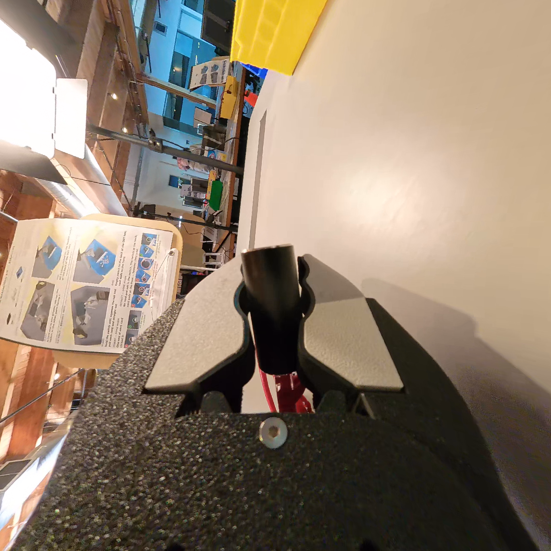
- the spot at 502,44 observed depth (centimetres): 11.3
- lens-to-spot at 287,109 distance (centimetres): 39.8
- the spot at 502,44 to the spot at 60,38 dist (centimetres): 80.8
- depth of the spot at 390,81 (centimetres): 18.0
- distance camera to the spot at 71,263 (centimetres): 50.9
- the spot at 56,159 depth (centimetres): 333.1
- depth reading for the spot at 60,38 (centimetres): 50.4
